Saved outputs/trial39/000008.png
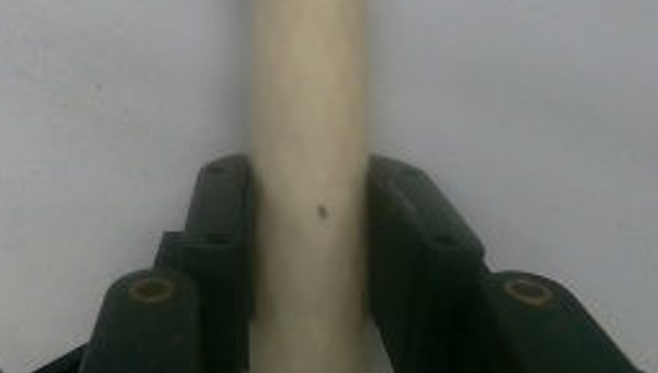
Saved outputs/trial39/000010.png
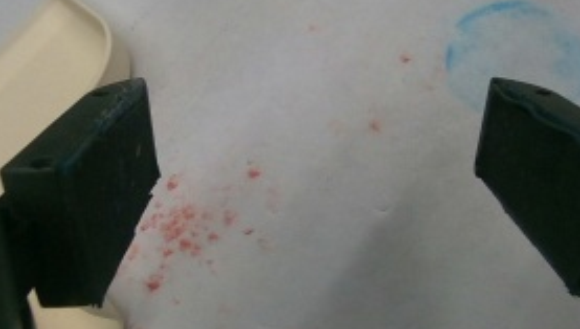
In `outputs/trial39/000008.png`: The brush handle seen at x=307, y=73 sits 9.0 centimetres from the camera.
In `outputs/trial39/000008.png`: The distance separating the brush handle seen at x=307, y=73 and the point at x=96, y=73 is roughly 5.2 centimetres.
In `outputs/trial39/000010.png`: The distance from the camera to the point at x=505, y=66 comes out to 15.1 centimetres.
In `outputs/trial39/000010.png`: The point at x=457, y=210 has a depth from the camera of 13.7 centimetres.
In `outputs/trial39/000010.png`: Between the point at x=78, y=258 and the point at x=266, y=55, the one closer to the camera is the point at x=78, y=258.
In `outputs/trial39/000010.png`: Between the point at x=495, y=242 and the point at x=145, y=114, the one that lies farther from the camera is the point at x=495, y=242.
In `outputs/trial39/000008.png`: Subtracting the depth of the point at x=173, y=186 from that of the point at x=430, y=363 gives -3.3 centimetres.
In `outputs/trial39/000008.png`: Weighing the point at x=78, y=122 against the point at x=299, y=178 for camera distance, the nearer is the point at x=299, y=178.
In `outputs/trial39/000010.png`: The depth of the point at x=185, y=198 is 16.7 centimetres.
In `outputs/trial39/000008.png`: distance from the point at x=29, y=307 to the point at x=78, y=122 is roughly 3.8 centimetres
